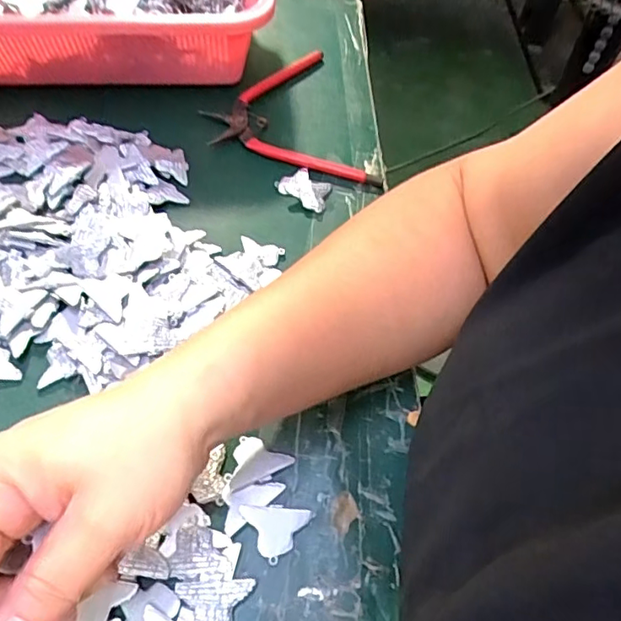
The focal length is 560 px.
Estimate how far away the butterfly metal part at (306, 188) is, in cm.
40.3
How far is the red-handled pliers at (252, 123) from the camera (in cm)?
43.4
